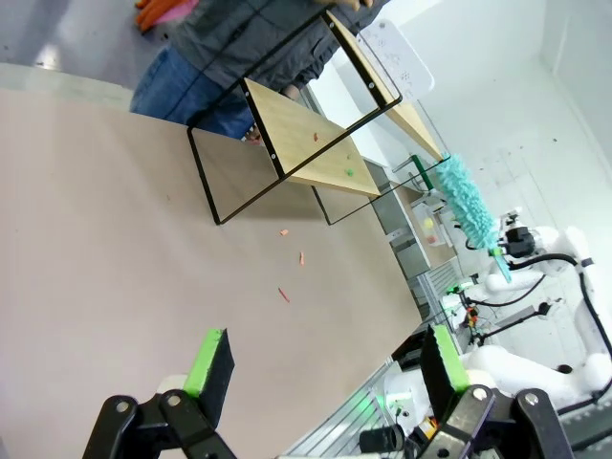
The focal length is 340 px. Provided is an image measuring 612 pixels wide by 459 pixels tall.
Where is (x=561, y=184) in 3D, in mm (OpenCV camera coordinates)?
(2876, -734, 3229)

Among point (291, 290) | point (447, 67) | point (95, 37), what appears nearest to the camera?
point (291, 290)

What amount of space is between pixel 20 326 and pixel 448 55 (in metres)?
3.677

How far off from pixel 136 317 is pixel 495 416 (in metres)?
0.419

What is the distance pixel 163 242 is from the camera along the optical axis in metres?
0.483

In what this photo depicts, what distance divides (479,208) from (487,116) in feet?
11.982

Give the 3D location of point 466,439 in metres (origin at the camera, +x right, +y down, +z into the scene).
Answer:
(0.039, 0.049, 0.072)

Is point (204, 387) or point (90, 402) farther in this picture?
point (90, 402)

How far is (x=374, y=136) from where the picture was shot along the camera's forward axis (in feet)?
7.836

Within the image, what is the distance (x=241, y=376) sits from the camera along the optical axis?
0.483 meters

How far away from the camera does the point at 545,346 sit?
3436 mm

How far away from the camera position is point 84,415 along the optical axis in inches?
11.07

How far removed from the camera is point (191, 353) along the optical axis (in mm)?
435

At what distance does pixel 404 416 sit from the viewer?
1.036 metres

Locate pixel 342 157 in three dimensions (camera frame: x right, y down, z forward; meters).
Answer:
(0.065, -0.199, 0.740)

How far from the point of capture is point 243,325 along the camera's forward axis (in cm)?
53.5

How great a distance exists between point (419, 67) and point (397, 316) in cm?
76.8

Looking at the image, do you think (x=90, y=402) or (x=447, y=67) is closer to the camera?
(x=90, y=402)

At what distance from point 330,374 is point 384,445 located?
0.402m

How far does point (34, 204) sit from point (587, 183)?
14.665ft

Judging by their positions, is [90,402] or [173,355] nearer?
[90,402]

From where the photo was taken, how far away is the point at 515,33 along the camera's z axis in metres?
2.641

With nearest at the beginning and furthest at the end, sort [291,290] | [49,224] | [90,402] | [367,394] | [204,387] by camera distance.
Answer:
[204,387] < [90,402] < [49,224] < [291,290] < [367,394]
